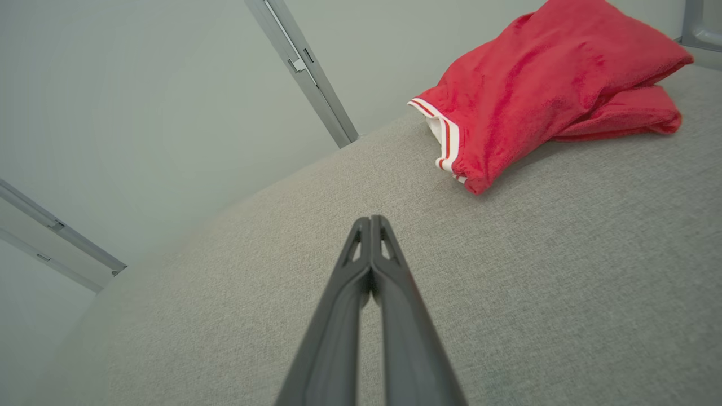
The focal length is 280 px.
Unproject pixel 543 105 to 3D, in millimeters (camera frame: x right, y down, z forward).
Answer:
(144, -77, 216)

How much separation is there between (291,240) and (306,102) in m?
0.501

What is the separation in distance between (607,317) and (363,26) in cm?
68.6

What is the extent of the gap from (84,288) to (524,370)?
1263 mm

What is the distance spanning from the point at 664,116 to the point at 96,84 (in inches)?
39.30

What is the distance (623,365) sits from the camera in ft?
0.438

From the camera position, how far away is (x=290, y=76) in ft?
2.229

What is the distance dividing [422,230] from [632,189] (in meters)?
0.148

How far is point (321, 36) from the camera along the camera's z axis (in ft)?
2.101

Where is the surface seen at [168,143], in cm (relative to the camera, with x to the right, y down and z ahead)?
(-52.5, -16.2, 75.0)

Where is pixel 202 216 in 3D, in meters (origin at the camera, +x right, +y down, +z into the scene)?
(-0.512, 0.045, 0.895)

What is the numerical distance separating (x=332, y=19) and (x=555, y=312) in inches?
27.08

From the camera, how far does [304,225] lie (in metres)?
0.335

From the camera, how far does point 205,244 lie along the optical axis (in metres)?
0.452

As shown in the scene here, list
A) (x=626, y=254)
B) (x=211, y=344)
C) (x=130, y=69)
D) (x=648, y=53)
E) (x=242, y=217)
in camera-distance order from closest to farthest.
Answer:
(x=626, y=254) < (x=648, y=53) < (x=211, y=344) < (x=242, y=217) < (x=130, y=69)

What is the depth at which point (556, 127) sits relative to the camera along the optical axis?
22.1 cm

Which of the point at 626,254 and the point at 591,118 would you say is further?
the point at 591,118

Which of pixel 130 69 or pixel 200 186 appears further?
pixel 200 186

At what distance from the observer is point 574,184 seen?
0.675 ft

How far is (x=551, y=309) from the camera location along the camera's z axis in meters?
0.162

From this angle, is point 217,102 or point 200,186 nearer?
point 217,102

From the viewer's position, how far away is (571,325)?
0.503ft

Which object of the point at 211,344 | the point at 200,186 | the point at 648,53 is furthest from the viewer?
the point at 200,186
